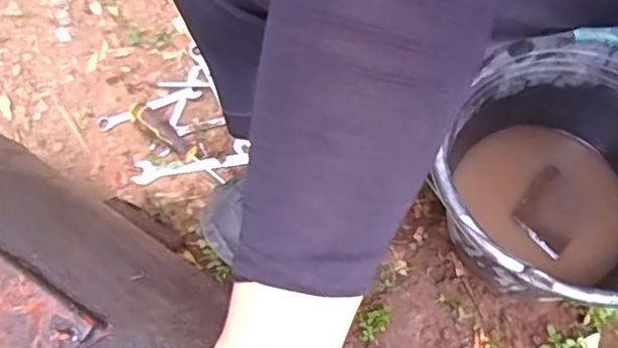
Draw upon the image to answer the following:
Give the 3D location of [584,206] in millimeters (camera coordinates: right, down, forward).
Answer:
(301, 36, 669)

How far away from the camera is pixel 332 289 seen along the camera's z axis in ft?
0.848

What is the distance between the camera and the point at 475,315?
70.3 cm

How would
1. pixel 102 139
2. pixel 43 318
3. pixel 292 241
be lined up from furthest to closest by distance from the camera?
pixel 102 139 > pixel 43 318 > pixel 292 241

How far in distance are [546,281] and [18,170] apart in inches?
17.61

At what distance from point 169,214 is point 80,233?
265 millimetres

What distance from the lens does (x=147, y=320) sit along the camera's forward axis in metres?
0.446

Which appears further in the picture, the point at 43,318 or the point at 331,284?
the point at 43,318

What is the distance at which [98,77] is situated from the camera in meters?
0.826

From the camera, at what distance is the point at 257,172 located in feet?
0.889

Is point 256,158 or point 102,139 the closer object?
point 256,158

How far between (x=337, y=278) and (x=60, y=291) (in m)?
0.261

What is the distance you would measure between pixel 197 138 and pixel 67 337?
41.2 cm

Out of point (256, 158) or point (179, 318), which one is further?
point (179, 318)

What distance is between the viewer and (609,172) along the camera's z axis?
0.662 metres

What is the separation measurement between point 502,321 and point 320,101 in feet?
1.775

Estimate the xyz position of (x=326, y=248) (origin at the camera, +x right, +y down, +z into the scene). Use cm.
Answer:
(0.7, 3.1, 25.4)

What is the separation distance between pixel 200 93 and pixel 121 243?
348 millimetres

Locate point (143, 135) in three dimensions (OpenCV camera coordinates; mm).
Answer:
(-204, -47, 776)

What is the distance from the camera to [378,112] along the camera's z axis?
9.73 inches

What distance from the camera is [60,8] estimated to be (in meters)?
0.856

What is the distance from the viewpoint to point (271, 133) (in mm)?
259

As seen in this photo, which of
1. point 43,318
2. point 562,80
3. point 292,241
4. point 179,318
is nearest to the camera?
point 292,241
